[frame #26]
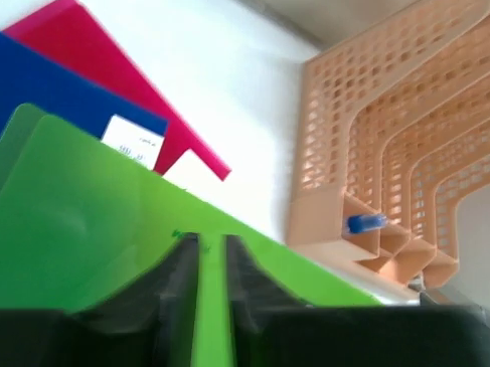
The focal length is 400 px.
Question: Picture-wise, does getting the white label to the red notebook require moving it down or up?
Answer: up

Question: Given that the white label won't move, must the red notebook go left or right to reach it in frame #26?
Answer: right

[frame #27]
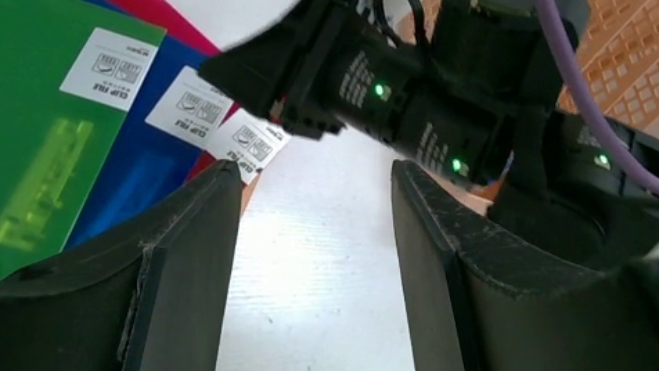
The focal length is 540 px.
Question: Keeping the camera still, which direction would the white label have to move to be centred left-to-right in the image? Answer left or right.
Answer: right

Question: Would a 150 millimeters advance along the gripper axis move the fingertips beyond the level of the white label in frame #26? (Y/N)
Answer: N

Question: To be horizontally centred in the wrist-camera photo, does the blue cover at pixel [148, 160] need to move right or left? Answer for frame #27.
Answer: right

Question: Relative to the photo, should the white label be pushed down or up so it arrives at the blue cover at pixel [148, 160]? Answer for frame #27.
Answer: down

